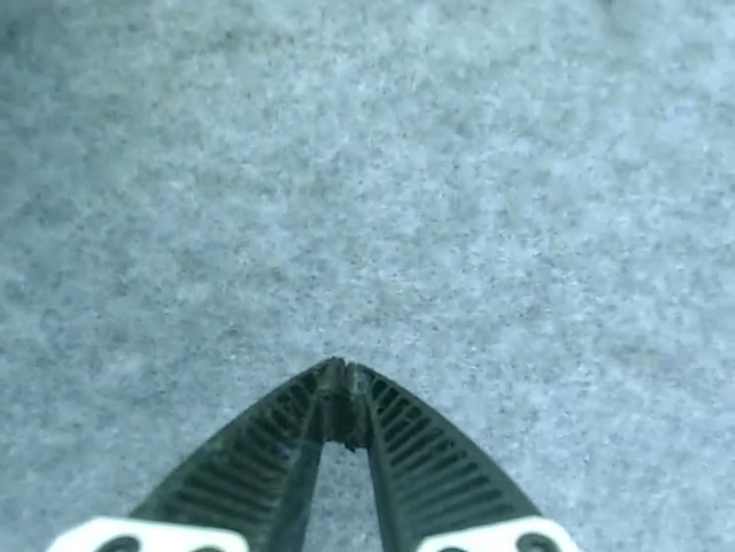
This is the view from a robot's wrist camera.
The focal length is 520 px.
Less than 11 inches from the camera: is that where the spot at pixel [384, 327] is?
yep
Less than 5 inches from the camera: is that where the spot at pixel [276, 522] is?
yep
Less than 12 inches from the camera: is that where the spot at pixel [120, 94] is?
yep
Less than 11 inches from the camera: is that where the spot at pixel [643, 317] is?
yep
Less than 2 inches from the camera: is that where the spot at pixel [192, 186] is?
nope
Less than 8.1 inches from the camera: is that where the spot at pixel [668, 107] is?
yep
